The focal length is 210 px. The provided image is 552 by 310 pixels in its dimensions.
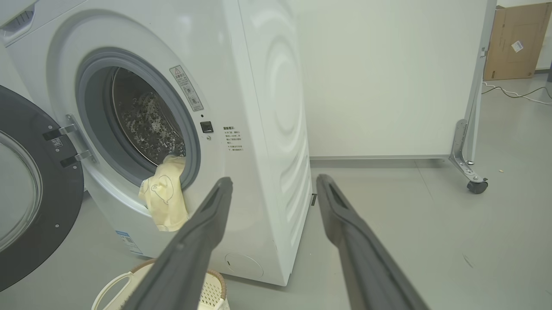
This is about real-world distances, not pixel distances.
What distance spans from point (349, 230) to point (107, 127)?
2.229 ft

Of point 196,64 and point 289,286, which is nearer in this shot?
point 196,64

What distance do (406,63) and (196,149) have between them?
844 mm

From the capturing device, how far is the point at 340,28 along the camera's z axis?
0.813 meters

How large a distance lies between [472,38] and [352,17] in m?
0.442

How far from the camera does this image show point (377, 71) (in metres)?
0.846

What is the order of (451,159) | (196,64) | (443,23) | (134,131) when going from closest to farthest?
(196,64)
(134,131)
(443,23)
(451,159)

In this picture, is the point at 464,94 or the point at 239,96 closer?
the point at 239,96

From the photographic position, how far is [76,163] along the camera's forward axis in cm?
53.2

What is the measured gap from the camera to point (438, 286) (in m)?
0.523

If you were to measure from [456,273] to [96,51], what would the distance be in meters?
1.002

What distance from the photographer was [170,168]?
0.532 meters

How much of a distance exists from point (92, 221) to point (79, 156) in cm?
70.6

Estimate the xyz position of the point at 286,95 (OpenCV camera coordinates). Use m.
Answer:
(0.026, -0.148, 0.537)

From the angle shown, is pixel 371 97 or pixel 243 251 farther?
pixel 371 97

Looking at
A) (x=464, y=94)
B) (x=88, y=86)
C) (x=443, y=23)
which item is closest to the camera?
(x=88, y=86)

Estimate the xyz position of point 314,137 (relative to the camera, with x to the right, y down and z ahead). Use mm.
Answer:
(188, -77, 1032)

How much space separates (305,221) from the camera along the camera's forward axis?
802mm

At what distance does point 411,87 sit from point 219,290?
0.970 m

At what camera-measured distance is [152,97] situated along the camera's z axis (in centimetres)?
59.4

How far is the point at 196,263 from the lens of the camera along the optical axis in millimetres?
68

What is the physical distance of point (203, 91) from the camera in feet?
1.176

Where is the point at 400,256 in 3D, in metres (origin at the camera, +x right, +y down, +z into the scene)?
(0.367, 0.305, 0.612)
